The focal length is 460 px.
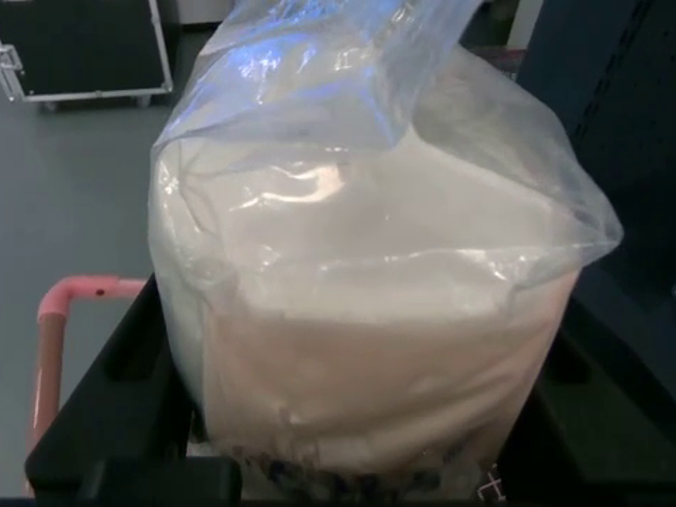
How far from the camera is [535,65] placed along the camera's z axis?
55.8 cm

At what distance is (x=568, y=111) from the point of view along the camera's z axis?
0.534 meters

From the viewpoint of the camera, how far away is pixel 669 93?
1.591ft

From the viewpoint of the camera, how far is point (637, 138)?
51.4 centimetres

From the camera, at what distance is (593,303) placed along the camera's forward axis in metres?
0.545
